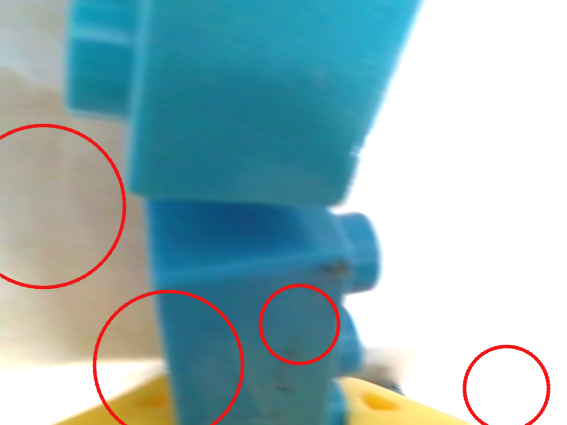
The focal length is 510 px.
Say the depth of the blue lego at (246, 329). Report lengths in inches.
2.2 in
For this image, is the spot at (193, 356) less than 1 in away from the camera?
no
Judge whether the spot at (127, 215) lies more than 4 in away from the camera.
no
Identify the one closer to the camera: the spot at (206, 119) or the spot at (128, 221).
the spot at (206, 119)
